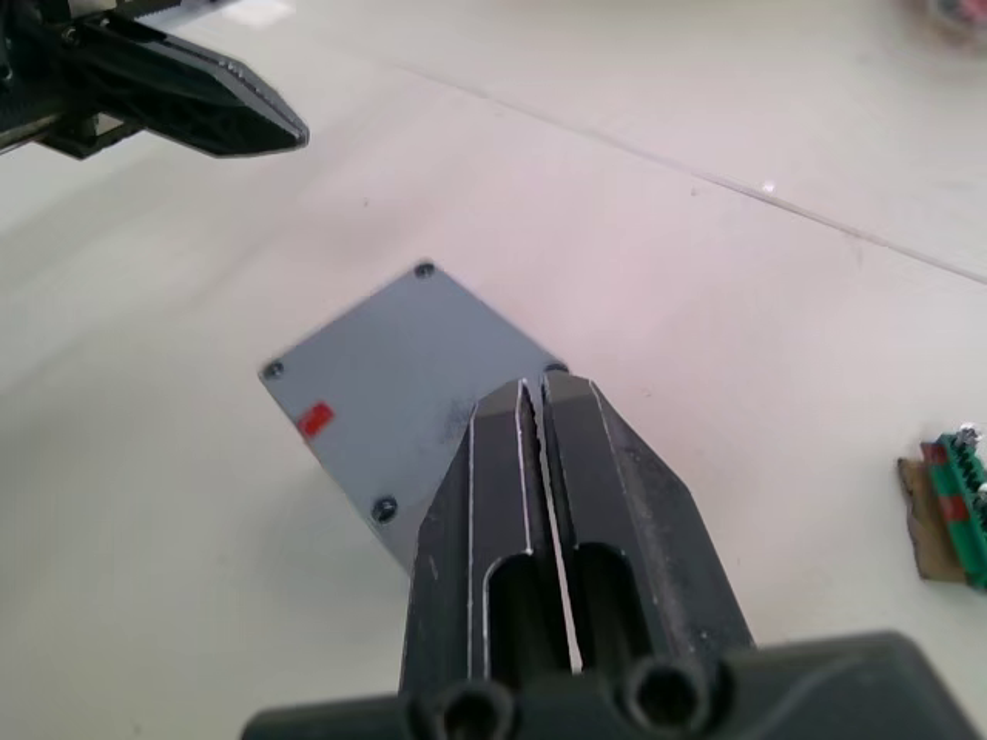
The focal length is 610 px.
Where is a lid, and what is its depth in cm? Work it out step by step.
Location: (404, 398)
Endpoints: (330, 475), (471, 293)
Apparent size = sqrt((471 - 330)^2 + (475 - 293)^2) = 230 px
Physical size ≈ 6.6 cm
Distance from the camera = focal length * physical size / apparent size = 610 * 6.6 / 230 = 17.5 cm
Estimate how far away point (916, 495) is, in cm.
19.0
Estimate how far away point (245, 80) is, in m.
0.182
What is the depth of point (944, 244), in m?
0.267
